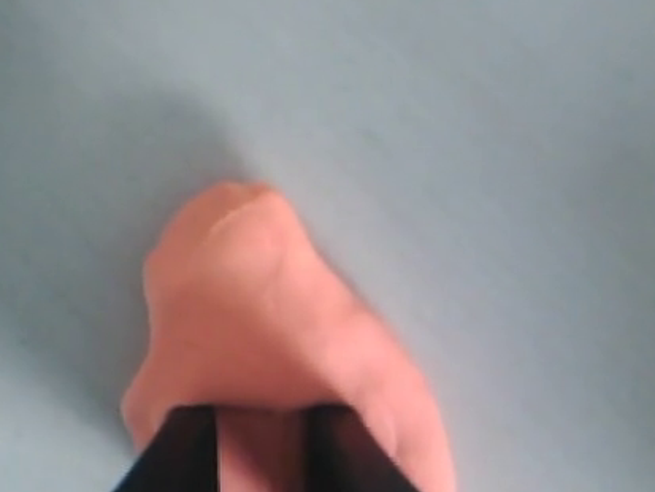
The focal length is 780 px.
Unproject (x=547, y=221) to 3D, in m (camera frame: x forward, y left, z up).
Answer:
(0.121, -0.033, 0.004)

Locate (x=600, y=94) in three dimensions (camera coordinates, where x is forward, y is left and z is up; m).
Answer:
(0.117, -0.039, 0.022)

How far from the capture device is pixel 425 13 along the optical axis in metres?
0.114

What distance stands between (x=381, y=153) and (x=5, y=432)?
0.254 ft

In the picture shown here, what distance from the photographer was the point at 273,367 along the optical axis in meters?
0.112

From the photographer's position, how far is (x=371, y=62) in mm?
116

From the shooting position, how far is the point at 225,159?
0.388 feet

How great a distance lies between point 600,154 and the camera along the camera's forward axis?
11.9 centimetres

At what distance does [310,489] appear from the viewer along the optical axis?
0.359ft

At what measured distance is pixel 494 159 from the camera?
0.119 m

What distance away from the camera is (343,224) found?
0.396ft

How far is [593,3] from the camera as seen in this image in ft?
0.375

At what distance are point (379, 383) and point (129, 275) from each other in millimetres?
42

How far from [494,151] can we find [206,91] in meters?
0.044

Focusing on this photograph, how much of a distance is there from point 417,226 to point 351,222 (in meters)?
0.010

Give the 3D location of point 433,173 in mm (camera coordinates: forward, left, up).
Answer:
(119, -16, 11)

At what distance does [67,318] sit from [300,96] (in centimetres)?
5.2
